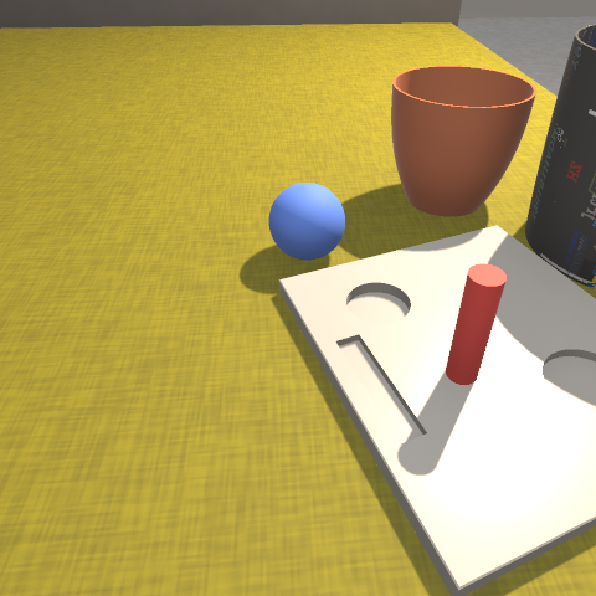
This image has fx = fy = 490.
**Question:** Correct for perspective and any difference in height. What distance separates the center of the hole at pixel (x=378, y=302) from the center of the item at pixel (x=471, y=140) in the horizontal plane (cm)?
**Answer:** 12.6 centimeters

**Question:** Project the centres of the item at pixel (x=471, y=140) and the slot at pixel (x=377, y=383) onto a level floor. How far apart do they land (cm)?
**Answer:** 17.3 centimeters

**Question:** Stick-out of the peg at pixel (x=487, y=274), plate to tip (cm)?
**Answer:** 4.8 centimeters

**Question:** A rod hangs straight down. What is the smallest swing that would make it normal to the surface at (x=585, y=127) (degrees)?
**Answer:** 89 degrees

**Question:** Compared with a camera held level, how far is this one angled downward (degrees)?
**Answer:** 39 degrees

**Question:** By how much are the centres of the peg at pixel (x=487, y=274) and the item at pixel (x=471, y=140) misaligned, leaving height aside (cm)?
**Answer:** 16.0 centimeters

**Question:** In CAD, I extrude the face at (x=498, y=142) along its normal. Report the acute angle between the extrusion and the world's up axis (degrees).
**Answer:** 85 degrees

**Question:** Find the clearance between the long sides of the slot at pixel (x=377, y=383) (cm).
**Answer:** 1.1 centimeters

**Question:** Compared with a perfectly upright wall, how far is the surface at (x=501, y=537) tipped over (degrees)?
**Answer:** 90 degrees

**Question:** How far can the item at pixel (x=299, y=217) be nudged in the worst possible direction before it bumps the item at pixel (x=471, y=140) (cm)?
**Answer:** 5.3 centimeters

